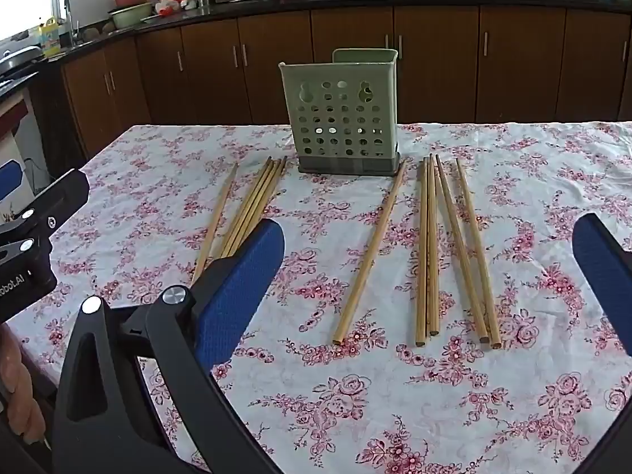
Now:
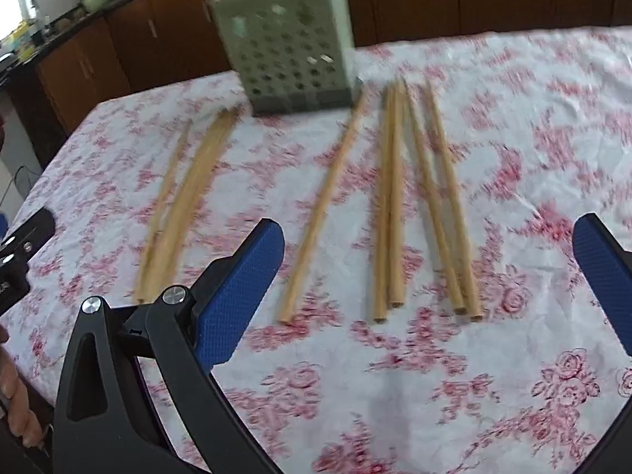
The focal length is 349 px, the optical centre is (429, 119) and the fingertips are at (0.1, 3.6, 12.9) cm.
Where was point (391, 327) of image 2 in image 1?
[428, 350]
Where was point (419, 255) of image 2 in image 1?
[452, 298]
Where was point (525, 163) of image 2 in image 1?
[537, 234]
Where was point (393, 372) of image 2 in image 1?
[429, 384]
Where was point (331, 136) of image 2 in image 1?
[374, 198]
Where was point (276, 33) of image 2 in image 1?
[336, 104]
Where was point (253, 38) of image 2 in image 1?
[314, 104]
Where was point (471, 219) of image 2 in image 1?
[493, 274]
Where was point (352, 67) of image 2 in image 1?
[395, 142]
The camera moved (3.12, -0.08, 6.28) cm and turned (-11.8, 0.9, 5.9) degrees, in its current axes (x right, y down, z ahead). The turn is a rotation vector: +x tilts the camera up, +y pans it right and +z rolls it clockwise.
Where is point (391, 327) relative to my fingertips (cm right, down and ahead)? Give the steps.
In image 1: (428, 350)
Lens distortion: too large to triangulate
Depth by eye ≈ 16.7 cm
Right of the camera ≈ -2.1 cm
Down from the camera ≈ 11.4 cm
From the fingertips = (right, down, depth) − fingertips = (-2.1, 11.4, 16.7) − (0.1, 3.6, 12.9) = (-2.2, 7.8, 3.8) cm
Would the fingertips close on that exact spot? no
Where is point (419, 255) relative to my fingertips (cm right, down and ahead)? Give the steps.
In image 1: (452, 298)
Lens distortion: too large to triangulate
Depth by eye ≈ 20.6 cm
Right of the camera ≈ -0.6 cm
Down from the camera ≈ 8.5 cm
From the fingertips = (right, down, depth) − fingertips = (-0.6, 8.5, 20.6) − (0.1, 3.6, 12.9) = (-0.7, 4.9, 7.7) cm
Would the fingertips close on that exact spot? no
